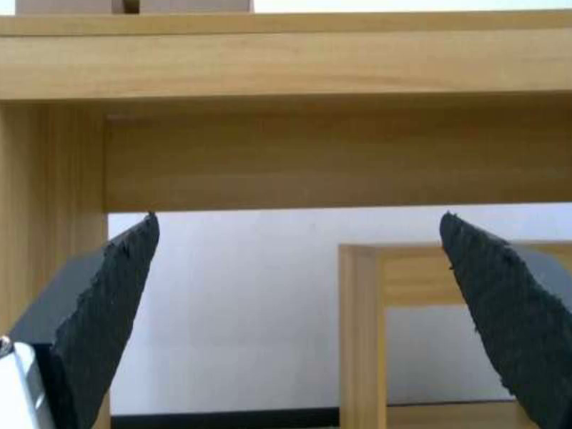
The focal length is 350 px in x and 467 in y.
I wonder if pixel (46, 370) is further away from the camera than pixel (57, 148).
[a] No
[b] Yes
a
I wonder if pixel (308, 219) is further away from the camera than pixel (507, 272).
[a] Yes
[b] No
a
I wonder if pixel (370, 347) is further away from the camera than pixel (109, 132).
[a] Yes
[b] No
b
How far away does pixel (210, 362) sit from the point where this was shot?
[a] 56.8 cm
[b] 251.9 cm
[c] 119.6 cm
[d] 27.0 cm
c
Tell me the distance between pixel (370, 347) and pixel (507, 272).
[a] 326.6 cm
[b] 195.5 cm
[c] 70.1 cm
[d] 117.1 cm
c
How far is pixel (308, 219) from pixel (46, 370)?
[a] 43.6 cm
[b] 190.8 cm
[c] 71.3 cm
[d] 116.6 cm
d
